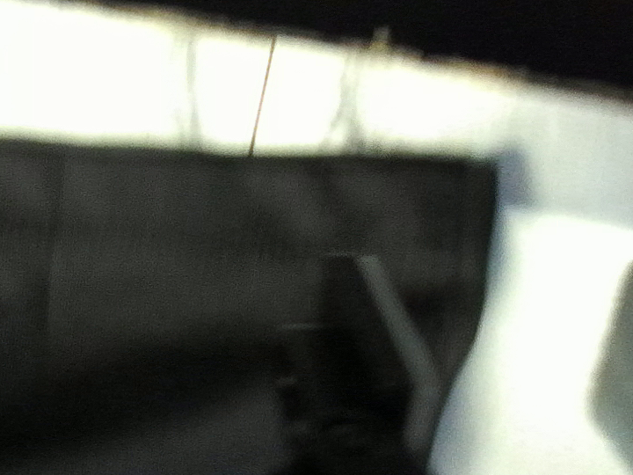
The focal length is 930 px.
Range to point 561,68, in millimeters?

233 millimeters

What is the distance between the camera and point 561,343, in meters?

0.235 meters

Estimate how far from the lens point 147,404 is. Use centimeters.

22.3 centimeters

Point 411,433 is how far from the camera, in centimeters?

11.8 centimeters

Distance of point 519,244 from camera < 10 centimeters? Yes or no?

no

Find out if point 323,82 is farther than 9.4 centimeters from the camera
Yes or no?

yes

